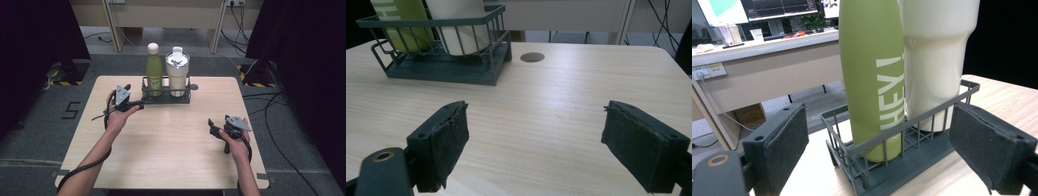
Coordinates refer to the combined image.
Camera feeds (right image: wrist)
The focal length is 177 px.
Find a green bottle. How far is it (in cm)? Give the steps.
Location: (874, 77)
Edges: (842, 73), (904, 67)
Span in the image = √((904 − 842)² + (73 − 67)²) = 62 px
Real span ≈ 6.5 cm
Depth = focal length × real span ÷ span in the image = 177 × 6.5 ÷ 62 = 18.6 cm
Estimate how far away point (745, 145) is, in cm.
6.0
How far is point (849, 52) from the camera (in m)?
0.169
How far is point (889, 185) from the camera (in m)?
0.231
